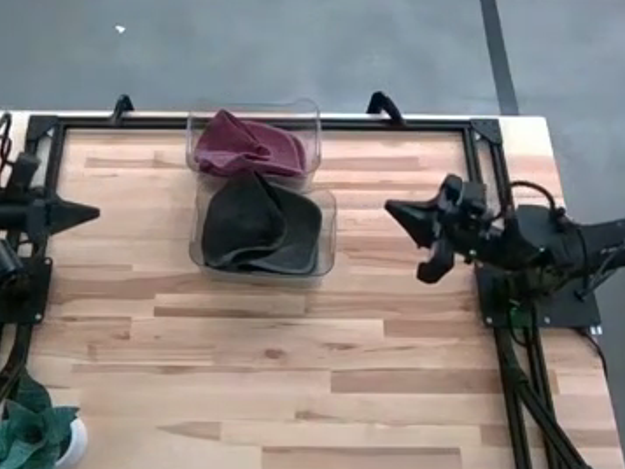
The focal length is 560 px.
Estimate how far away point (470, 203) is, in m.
0.75
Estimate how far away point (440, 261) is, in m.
0.74
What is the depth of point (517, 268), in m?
0.78
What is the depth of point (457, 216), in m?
0.79
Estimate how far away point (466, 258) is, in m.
0.81
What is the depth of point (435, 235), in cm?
78.4
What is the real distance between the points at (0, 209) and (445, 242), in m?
0.61
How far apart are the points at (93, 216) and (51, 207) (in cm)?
6.8
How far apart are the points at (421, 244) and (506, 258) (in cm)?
11.7
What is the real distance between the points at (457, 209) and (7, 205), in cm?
63.5
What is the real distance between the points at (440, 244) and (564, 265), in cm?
18.4
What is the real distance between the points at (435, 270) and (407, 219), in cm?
9.5
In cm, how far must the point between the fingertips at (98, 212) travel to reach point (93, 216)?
1.2
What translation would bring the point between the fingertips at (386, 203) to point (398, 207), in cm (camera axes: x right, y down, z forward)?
1.5, 0.5, -1.2
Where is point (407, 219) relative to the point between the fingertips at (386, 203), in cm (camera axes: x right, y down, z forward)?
2.8, 2.3, -1.2
